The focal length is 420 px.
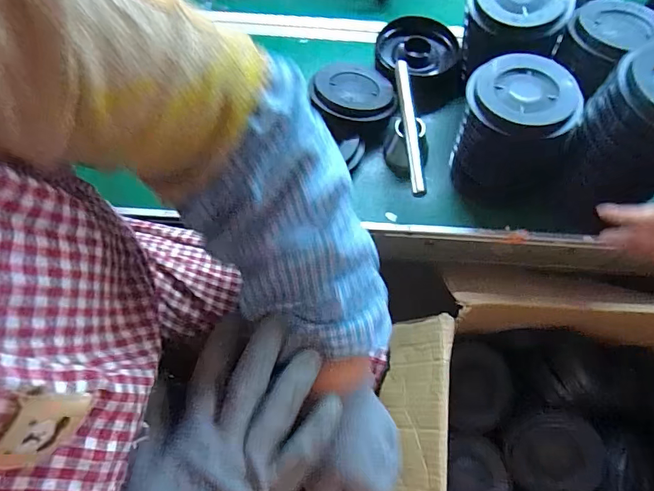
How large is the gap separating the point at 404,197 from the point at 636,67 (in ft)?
0.931

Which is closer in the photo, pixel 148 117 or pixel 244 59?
pixel 148 117

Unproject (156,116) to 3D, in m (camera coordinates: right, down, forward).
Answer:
(-0.082, -0.063, 0.217)

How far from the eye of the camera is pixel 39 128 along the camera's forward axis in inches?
7.55

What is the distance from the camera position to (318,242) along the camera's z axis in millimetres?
273

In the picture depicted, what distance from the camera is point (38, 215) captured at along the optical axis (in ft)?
0.715

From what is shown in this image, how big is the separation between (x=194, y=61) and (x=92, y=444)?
0.198 metres

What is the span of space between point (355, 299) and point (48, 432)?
0.171 meters

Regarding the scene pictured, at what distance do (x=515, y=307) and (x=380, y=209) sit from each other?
0.719 feet

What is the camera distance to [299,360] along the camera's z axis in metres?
0.276

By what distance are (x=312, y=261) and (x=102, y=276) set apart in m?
0.121

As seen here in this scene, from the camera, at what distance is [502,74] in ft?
1.532

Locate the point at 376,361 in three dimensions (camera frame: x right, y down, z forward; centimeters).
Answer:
(4.7, 10.8, 38.7)

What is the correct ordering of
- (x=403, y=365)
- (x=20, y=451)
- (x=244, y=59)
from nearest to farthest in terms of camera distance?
(x=20, y=451), (x=244, y=59), (x=403, y=365)

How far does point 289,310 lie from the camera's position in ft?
0.929

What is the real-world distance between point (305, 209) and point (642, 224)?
34.1cm

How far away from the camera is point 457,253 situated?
65.5 cm

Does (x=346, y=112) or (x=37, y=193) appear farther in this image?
(x=346, y=112)

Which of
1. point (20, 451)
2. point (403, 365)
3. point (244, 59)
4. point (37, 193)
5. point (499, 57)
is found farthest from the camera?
point (403, 365)

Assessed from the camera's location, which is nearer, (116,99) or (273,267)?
(116,99)

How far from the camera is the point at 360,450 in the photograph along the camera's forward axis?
0.968ft

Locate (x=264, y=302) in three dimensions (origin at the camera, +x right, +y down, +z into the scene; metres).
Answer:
(-0.041, 0.038, 0.286)

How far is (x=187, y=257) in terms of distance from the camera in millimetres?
418
